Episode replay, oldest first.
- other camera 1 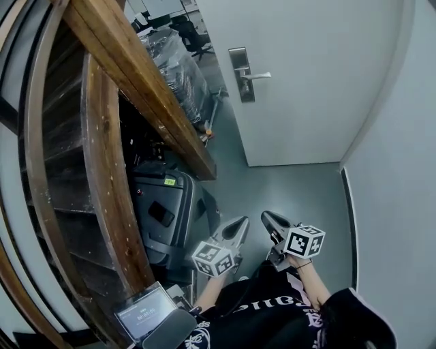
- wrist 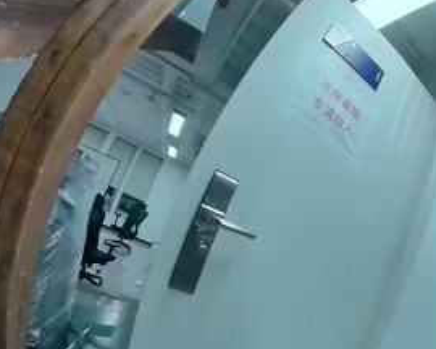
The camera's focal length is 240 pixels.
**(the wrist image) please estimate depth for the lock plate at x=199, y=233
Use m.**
0.704

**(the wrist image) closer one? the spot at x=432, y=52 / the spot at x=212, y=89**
spot at x=432, y=52

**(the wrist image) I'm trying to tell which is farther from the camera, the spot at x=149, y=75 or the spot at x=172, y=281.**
spot at x=149, y=75

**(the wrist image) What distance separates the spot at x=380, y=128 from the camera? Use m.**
0.861

